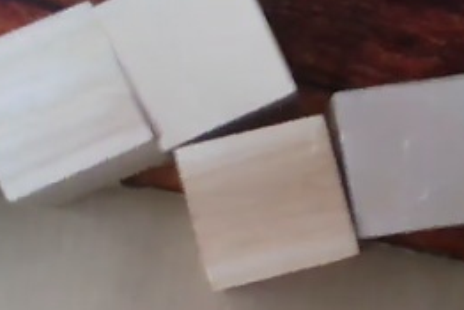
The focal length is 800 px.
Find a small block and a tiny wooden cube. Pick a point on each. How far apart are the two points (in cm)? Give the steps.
Small block: at (413, 126), depth ≈ 31.9 cm
Tiny wooden cube: at (259, 174), depth ≈ 31.5 cm
Gap across the image ≈ 6.4 cm
Depth gap = 31.9 - 31.5 = 0.4 cm
Total distance = √(gap across the image² + depth gap²) = √(6.4² + 0.4²) = 6.4 cm
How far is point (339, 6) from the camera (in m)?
0.372
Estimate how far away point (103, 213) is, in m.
0.369
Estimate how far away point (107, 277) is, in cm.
37.1
